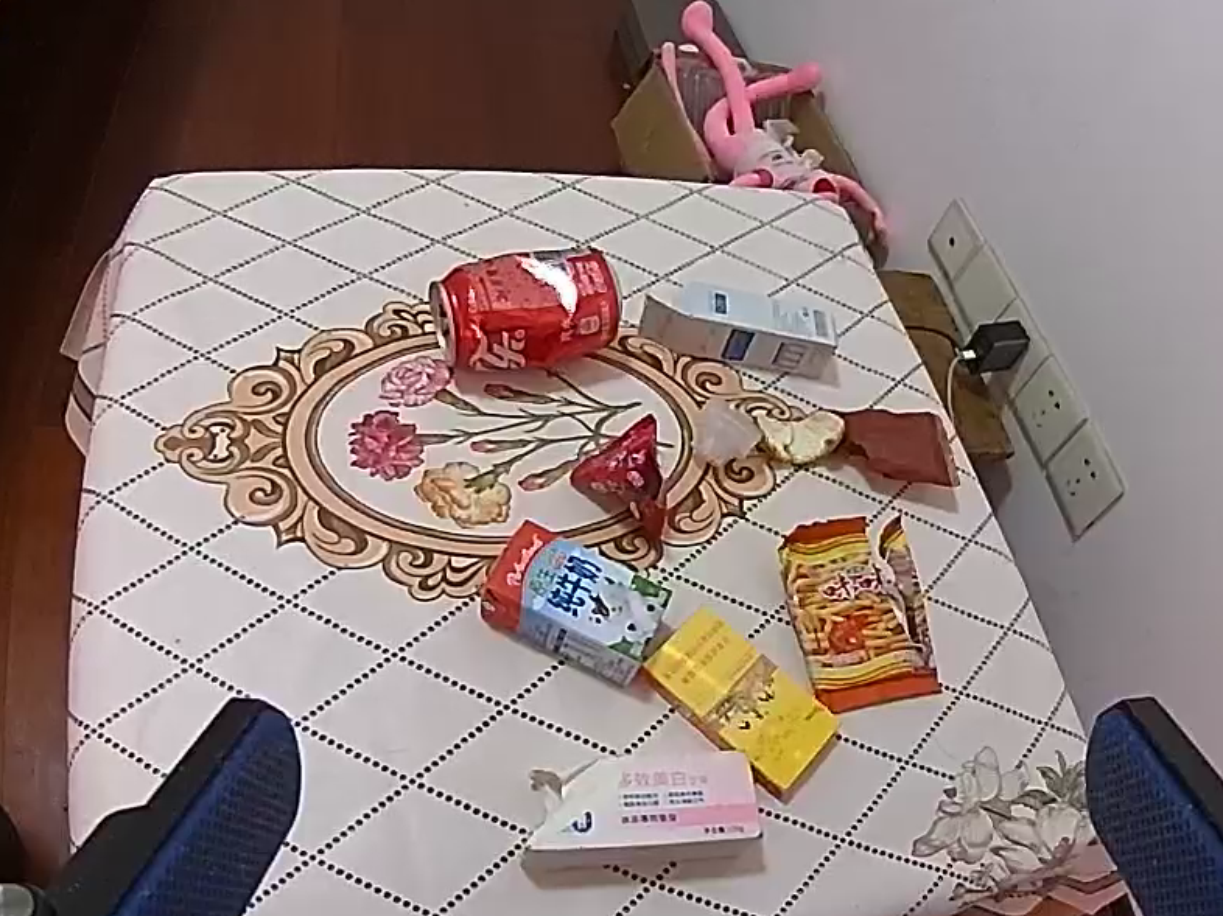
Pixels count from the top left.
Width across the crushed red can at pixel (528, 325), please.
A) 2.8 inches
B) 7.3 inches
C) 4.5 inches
A
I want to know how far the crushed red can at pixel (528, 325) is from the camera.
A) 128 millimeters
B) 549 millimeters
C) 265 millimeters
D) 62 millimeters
B
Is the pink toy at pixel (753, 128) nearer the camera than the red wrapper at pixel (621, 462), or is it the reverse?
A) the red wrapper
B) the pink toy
A
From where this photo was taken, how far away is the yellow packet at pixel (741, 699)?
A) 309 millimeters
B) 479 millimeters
B
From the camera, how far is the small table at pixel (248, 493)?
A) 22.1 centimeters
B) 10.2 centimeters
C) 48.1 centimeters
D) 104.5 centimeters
C
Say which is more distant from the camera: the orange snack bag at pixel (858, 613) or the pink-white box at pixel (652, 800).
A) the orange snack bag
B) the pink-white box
A
